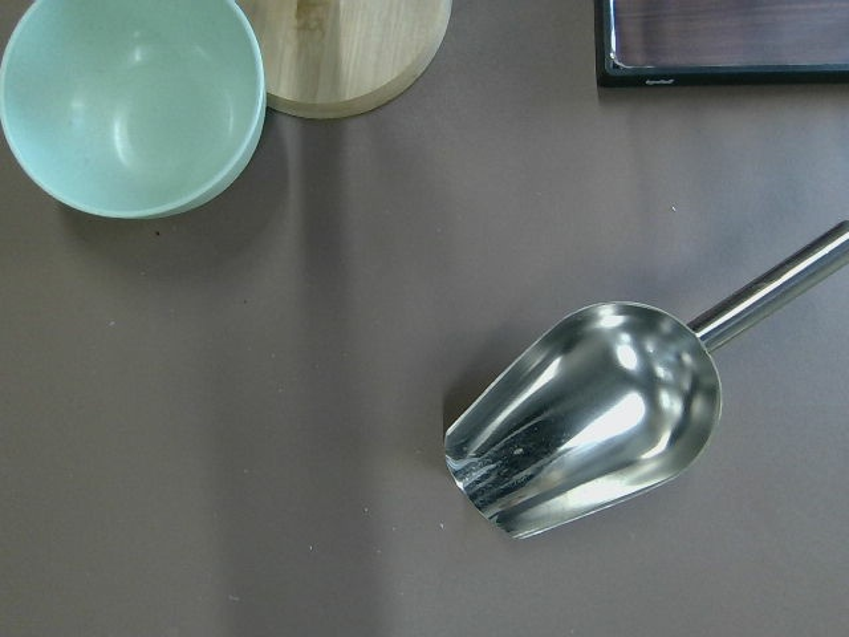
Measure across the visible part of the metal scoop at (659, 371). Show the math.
Actual size ≈ 8.3 cm
Opposite edges: (629, 303), (696, 455)
Apparent size = √((696 − 629)² + (455 − 303)²) = 166 px
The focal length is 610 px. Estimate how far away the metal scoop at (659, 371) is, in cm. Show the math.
Distance = focal length × actual size / apparent size = 610 × 8.3 / 166 = 30.5 cm
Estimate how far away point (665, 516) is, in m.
0.344
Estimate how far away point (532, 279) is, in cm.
35.4
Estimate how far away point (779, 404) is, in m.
0.347
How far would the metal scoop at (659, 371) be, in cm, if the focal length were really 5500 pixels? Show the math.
Distance = focal length × actual size / apparent size = 5500 × 8.3 / 166 = 275.0 cm
